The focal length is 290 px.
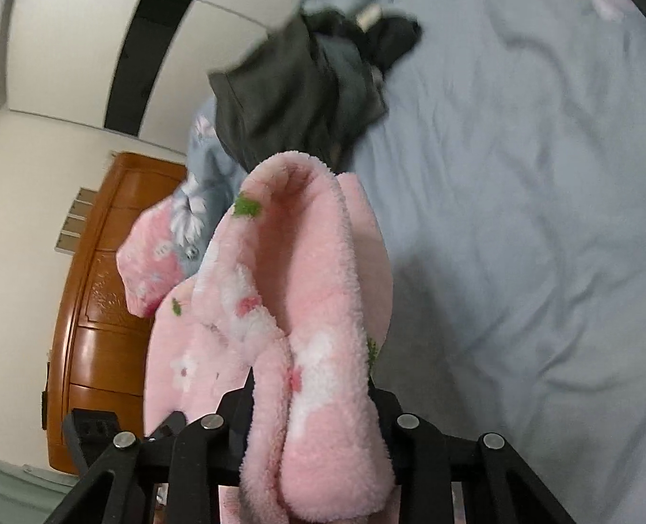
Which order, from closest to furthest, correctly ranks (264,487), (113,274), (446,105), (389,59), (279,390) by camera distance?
(264,487)
(279,390)
(446,105)
(389,59)
(113,274)

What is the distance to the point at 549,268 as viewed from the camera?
16.6cm

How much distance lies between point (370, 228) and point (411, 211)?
6.77 inches

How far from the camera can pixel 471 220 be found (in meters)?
0.227

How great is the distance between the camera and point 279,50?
350 millimetres

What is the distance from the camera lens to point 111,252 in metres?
1.123

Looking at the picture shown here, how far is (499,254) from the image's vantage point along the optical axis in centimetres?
20.2

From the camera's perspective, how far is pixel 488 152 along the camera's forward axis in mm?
220

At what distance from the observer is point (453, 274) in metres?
0.234

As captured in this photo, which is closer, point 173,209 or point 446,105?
point 446,105

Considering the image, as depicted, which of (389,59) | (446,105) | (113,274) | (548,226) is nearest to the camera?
(548,226)

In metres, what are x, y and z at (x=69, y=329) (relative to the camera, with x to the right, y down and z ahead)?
(-1.083, 0.257, 0.877)

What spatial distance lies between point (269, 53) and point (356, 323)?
44.7 cm

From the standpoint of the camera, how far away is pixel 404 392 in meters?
0.247

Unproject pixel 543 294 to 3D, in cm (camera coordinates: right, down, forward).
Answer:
(16.2, 1.8, 16.8)

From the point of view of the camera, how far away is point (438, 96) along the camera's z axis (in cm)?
28.7

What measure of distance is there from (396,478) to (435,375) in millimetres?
190

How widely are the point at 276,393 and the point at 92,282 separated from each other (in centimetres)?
139.6

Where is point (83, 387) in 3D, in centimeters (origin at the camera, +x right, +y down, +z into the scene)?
(-97.8, 48.8, 80.7)

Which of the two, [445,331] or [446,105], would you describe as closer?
[445,331]

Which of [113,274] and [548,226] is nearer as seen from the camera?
[548,226]

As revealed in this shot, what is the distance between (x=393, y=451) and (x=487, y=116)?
28.7 centimetres

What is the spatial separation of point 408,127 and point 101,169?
71.21 inches
